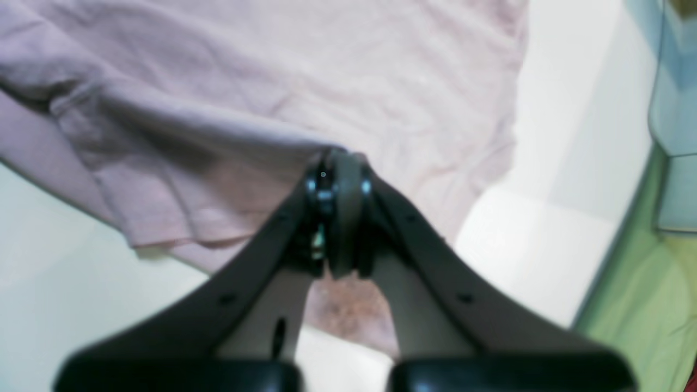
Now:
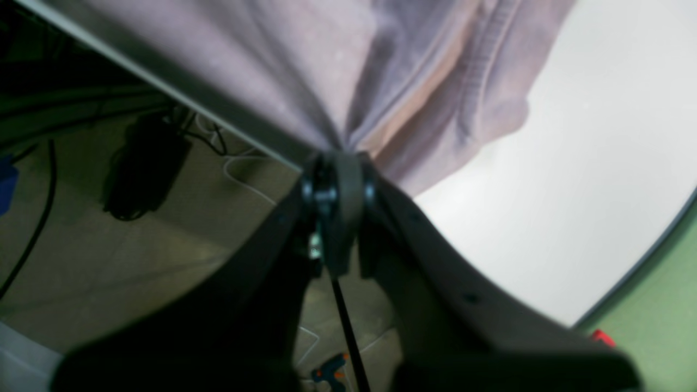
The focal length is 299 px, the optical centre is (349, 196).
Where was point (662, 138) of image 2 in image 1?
out of view
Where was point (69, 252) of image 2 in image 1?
out of view
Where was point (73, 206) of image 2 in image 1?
out of view
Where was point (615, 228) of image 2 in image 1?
out of view
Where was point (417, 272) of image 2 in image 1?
on the gripper
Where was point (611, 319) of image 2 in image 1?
out of view
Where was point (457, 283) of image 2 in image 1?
on the gripper
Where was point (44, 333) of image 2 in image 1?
out of view
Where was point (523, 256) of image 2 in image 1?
out of view
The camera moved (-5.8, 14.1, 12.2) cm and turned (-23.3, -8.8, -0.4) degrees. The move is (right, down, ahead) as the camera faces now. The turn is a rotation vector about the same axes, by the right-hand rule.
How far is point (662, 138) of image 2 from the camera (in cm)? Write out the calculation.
In image 1: out of view, so can't triangulate
Estimated depth ≈ 16.8 cm
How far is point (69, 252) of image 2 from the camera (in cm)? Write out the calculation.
In image 1: out of view, so can't triangulate
Estimated depth ≈ 84.0 cm
